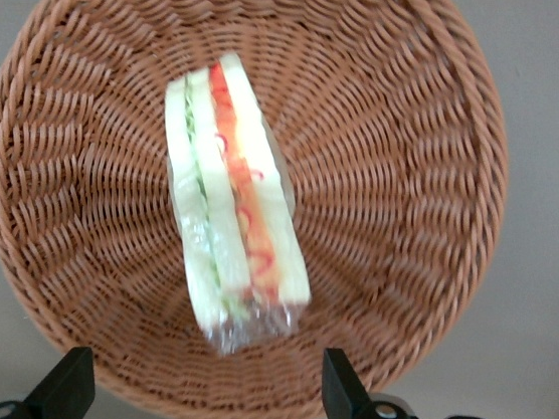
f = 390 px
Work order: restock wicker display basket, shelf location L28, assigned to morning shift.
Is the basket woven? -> Yes, it is.
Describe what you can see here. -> A round, brown woven basket sits on a plain grey surface, seen from above. Inside it is a sandwich in clear wrapping, with white bread and green and orange-red fillings. Two black gripper fingers show at the bottom edge.
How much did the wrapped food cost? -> The photo doesn't show that.
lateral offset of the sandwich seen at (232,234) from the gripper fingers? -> right by 0.4 in
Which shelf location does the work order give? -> L28
